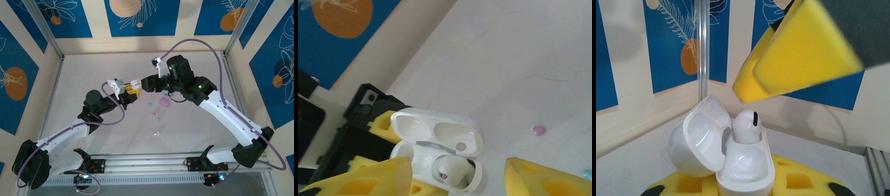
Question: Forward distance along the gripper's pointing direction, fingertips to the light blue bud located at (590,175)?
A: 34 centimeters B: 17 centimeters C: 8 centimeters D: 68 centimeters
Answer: B: 17 centimeters

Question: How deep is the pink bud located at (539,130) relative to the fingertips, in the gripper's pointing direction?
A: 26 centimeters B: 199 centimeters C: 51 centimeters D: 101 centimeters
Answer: A: 26 centimeters

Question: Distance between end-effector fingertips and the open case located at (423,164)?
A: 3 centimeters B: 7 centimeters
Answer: A: 3 centimeters

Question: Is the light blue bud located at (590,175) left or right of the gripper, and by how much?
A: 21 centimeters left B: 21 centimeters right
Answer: B: 21 centimeters right

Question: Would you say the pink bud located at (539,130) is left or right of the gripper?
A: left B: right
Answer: B: right

